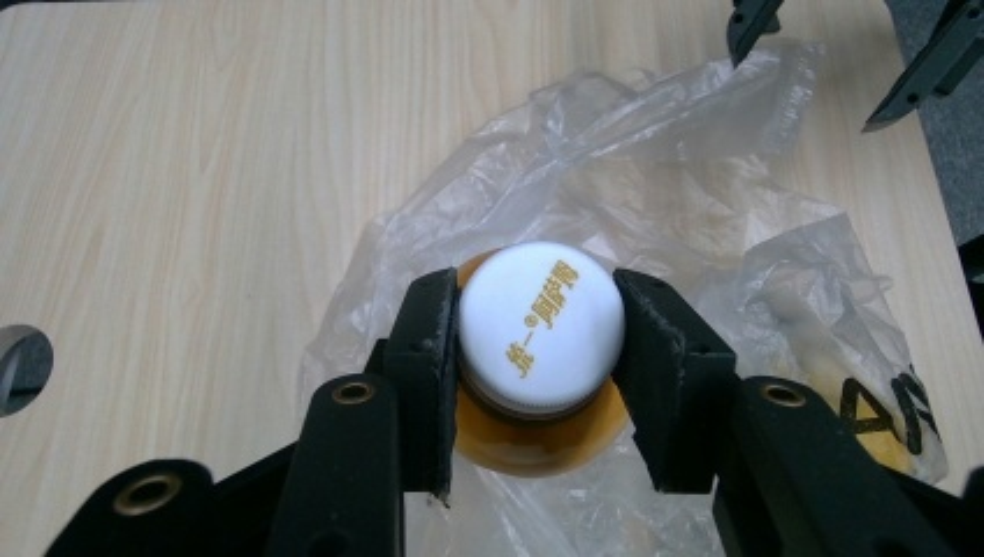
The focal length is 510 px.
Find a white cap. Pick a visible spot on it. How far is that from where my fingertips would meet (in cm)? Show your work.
Where the fingertips would meet: at (535, 312), depth ≈ 11.4 cm
White cap: at (541, 319), depth ≈ 9.0 cm
Ahead = object depth - fingertip depth = 9.0 - 11.4 = -2.4 cm
Right of the fingertips ≈ -0.1 cm
Down from the fingertips ≈ 0.0 cm
Distance = √(ahead² + right² + down²) = √((-2.4)² + (-0.1)² + 0.0²) = 2.4 cm
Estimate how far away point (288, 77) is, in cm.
31.9
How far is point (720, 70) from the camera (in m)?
0.30
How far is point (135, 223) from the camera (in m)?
0.29
